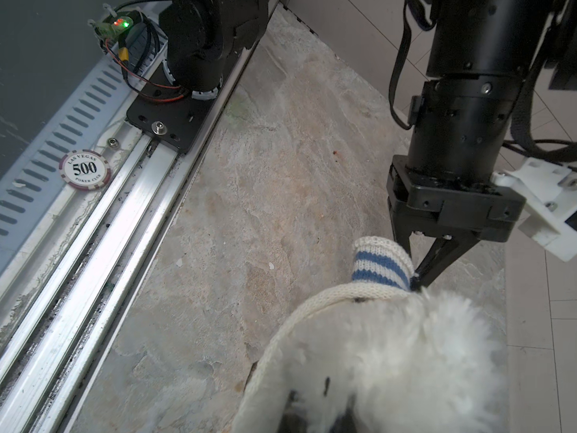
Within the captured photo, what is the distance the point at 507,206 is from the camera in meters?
0.142

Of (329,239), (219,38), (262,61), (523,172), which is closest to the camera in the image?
(523,172)

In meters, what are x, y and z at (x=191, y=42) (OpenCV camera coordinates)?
(-0.095, -0.161, 0.289)

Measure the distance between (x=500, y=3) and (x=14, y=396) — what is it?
1.379 ft

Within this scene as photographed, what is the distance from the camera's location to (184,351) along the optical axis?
0.939ft

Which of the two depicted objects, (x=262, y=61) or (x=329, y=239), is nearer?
(x=329, y=239)

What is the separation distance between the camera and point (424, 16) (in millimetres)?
177

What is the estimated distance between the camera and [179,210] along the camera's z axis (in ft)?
1.076

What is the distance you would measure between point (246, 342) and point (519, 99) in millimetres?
320

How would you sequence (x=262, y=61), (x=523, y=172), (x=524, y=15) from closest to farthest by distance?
(x=524, y=15) < (x=523, y=172) < (x=262, y=61)

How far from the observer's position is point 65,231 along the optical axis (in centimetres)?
27.3

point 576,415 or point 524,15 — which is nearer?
point 524,15

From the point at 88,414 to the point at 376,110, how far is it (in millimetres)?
597

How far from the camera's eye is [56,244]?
268mm

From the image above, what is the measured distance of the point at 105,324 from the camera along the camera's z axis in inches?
10.50

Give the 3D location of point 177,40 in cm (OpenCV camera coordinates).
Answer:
(-11.2, -16.7, 29.9)

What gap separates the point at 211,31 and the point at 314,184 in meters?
0.223

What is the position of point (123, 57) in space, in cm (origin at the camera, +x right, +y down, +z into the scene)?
(-18.5, -16.7, 33.3)

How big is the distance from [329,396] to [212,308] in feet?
0.896

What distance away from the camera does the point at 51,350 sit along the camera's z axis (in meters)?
0.245

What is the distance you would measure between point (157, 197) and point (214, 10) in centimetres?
18.6

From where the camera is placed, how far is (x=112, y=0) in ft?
1.191

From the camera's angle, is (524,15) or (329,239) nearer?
(524,15)
